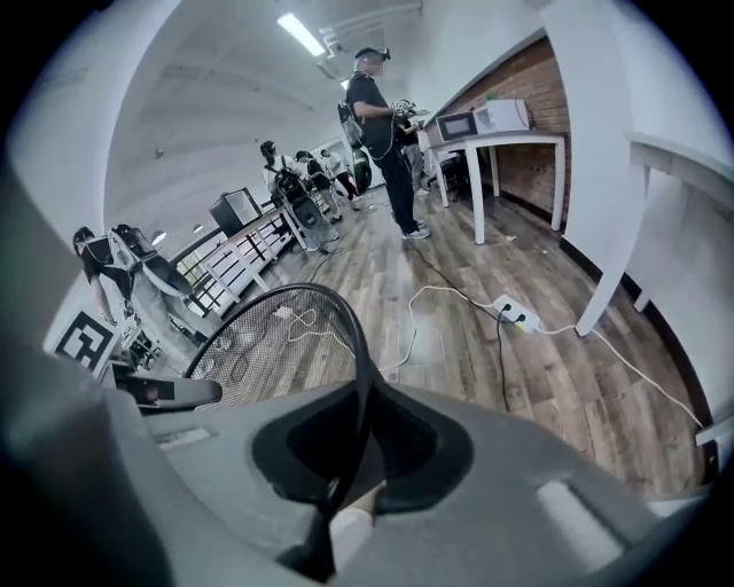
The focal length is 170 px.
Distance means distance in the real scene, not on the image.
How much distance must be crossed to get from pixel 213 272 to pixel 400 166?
2607 mm

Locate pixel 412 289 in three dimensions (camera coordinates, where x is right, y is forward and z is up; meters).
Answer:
(0.266, 1.073, 0.049)

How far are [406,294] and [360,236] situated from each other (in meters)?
1.383

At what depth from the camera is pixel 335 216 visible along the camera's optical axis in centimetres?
339.9

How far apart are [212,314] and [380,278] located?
1.983 meters

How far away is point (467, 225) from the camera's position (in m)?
1.441

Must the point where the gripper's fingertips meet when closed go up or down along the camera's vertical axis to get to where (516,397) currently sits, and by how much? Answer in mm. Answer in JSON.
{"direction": "down", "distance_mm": 305}

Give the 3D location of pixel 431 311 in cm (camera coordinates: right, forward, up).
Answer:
(33.0, 89.4, -7.6)

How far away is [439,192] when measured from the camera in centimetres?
264.7

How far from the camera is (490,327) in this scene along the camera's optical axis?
693 mm

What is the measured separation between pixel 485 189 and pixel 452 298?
2383 millimetres

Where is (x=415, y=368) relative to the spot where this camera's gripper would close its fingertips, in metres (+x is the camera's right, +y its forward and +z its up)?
(0.202, 0.591, -0.255)

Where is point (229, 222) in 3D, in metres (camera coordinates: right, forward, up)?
(-1.748, 1.700, 0.927)

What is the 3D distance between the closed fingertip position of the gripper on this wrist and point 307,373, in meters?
0.907

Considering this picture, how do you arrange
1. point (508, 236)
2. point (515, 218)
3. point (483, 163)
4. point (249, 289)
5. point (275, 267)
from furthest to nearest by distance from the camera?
point (275, 267)
point (249, 289)
point (483, 163)
point (515, 218)
point (508, 236)

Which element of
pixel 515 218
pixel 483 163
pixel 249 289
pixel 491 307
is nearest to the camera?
pixel 491 307

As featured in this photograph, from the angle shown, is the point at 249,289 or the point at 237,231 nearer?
the point at 237,231

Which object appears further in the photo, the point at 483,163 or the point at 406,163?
the point at 483,163

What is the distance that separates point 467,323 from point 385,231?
1.581 m

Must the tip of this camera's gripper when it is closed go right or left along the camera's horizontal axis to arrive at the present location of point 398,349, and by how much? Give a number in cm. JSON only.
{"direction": "right", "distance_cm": 14.2}

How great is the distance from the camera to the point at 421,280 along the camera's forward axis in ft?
3.629

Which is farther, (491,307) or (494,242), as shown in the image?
(494,242)

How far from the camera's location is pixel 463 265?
3.482 ft

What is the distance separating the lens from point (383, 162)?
1.185 meters

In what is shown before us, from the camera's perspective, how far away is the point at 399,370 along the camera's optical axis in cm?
71.5

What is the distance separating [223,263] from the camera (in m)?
2.112

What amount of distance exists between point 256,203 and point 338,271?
5.719 feet
